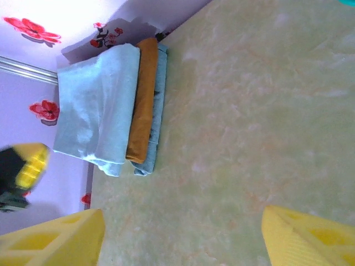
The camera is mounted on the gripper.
Seen from the wrist camera, the mustard-brown cloth located at (143, 99) is offset from the fingertips by 3 inches left.
The forward distance from the fingertips along the gripper's pointing direction to the mustard-brown cloth located at (143, 99) is 14 inches.
